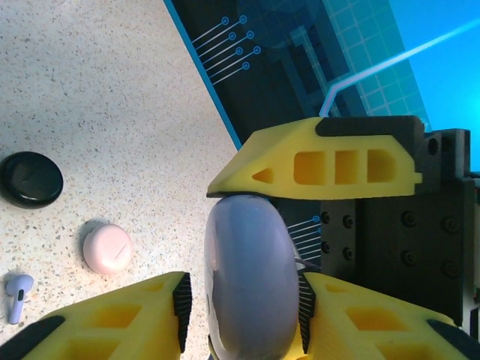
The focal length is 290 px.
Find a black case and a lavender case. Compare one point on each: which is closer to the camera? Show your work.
Black case: at (30, 178), depth: about 23.4 cm
Lavender case: at (250, 289), depth: about 6.7 cm
Depths: 6.7 < 23.4
Closer to the camera: lavender case
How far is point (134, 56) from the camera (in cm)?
45.9
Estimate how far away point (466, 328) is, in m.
0.104
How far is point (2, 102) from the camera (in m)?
0.255
